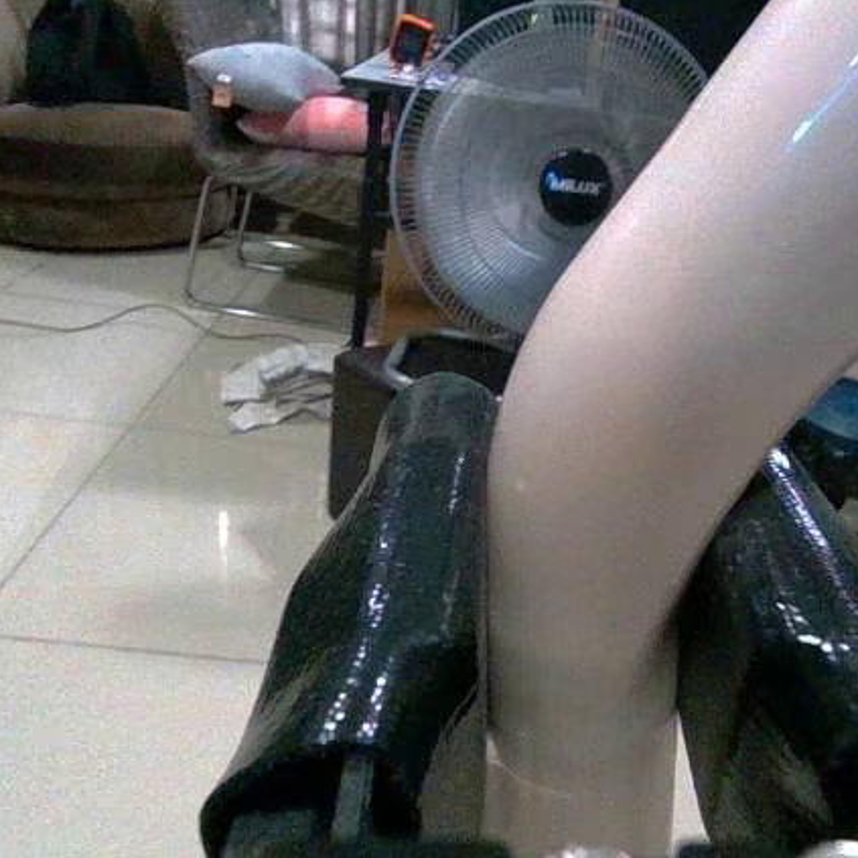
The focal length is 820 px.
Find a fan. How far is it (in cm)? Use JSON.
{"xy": [532, 122], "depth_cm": 98.7}
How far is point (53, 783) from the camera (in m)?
0.853
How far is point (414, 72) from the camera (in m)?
1.257
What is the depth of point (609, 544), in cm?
6.7
